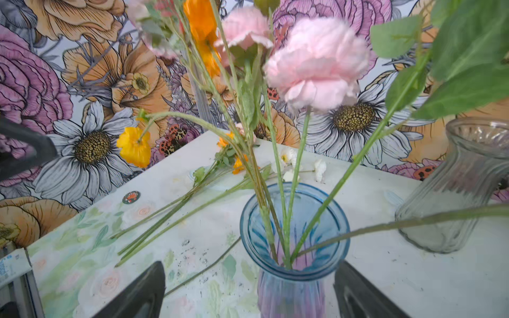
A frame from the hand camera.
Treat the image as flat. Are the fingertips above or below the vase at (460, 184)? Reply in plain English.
In the image, the fingertips are below the vase at (460, 184).
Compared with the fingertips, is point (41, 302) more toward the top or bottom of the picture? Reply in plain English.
Point (41, 302) is nearer the bottom of the picture than the fingertips.
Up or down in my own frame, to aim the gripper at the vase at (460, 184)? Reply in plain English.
For pointing at the vase at (460, 184), the required vertical shift in the gripper's own frame is down.
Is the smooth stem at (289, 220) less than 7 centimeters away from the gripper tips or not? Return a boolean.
false
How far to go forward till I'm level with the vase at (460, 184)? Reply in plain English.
Along where the gripper points, the separation between its tips and the vase at (460, 184) is 165 millimeters.
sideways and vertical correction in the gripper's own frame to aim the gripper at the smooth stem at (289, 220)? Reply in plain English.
In the gripper's own frame, pointing the fingers straight at the smooth stem at (289, 220) calls for a shift of 46 millimeters right and 49 millimeters down.
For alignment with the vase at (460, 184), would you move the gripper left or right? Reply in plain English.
Compared with the jaws, the vase at (460, 184) is off to the right.
